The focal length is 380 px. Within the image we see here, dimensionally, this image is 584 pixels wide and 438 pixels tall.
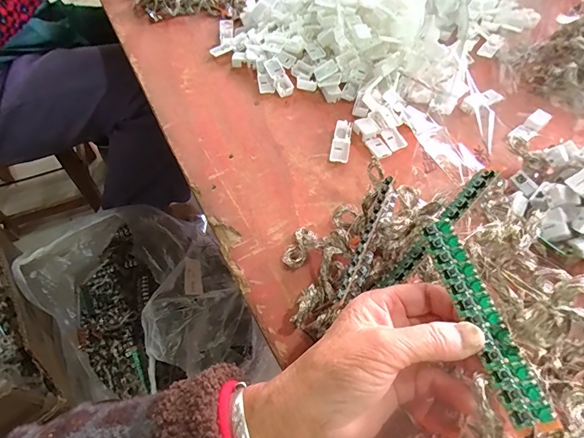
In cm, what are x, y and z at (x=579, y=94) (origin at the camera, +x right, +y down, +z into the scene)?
(33.7, -14.7, 47.7)

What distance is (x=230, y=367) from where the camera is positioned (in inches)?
10.26

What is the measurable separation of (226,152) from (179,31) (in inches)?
11.49

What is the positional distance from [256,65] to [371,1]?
172 millimetres

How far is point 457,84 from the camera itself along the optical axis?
492 mm

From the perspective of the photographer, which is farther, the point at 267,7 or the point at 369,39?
the point at 267,7

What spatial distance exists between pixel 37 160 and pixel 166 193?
0.276 metres

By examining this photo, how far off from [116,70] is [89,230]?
11.72 inches

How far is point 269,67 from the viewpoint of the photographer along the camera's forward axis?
0.509m

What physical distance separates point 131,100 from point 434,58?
1.682 ft

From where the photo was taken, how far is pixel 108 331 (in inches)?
27.90

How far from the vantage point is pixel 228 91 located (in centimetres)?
49.2

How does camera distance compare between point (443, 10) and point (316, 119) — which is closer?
point (316, 119)

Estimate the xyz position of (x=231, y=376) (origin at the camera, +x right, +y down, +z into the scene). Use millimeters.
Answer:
(-42, 107, 256)

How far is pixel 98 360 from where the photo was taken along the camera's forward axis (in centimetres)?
68.2

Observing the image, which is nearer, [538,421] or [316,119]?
[538,421]

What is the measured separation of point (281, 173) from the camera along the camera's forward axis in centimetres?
41.1

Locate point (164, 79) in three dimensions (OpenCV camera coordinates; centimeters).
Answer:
(-17.6, -19.2, 51.3)

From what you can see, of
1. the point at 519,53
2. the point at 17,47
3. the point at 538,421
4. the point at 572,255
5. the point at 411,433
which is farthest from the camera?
the point at 17,47

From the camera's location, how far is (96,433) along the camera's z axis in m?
0.236

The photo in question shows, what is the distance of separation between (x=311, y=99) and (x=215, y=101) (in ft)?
0.402

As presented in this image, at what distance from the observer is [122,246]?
79.8cm

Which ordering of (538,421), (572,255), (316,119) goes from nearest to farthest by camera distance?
(538,421)
(572,255)
(316,119)
